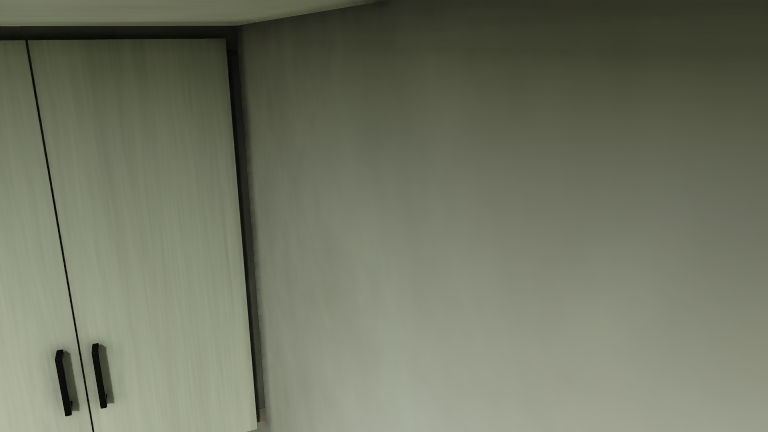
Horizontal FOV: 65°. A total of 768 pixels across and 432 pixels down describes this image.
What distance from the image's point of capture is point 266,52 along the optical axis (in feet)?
2.704

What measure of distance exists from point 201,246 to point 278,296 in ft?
0.684

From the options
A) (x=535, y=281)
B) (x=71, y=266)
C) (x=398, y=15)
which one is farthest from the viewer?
(x=71, y=266)

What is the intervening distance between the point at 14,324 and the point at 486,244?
3.058ft

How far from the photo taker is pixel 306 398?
2.792 ft

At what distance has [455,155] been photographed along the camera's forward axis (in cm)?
37.0

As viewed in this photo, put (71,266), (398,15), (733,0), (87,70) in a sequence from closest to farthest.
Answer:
(733,0) < (398,15) < (87,70) < (71,266)

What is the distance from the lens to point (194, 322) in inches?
43.26

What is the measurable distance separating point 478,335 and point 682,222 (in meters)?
0.174

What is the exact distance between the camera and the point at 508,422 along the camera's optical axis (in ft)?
1.146

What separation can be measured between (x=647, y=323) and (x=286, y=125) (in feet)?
1.956

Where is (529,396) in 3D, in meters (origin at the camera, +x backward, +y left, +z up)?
(-0.326, -0.079, -0.098)

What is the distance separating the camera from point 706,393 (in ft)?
0.717

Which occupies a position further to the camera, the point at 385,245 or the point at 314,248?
the point at 314,248

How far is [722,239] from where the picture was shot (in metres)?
0.205

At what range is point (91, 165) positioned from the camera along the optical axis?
3.168 ft

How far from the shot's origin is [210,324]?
1.112m

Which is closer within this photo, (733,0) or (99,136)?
(733,0)

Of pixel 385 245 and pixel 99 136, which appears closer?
pixel 385 245

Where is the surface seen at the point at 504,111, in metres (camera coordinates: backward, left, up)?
(-0.316, -0.063, 0.055)

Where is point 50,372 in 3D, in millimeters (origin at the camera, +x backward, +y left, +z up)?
(-1023, 569, -267)

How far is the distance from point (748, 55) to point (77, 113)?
96.4cm

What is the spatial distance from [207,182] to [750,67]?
0.954 m
